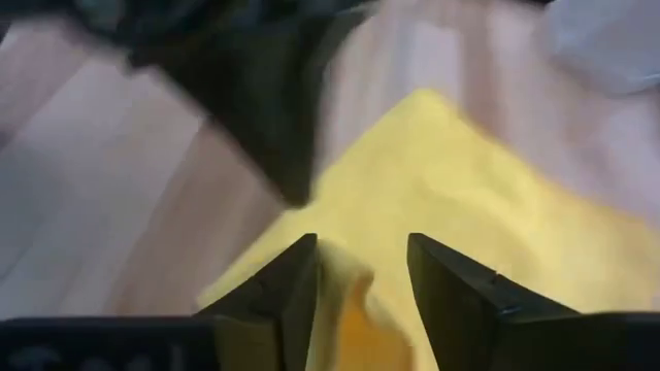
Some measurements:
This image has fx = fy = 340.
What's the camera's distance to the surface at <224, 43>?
9.0 cm.
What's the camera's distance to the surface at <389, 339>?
16.3 cm.
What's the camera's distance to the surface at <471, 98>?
27.2 cm.
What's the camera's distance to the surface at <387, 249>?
18.8 cm.
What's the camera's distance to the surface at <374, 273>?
17.9 cm.
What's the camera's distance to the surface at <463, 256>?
8.7 cm.
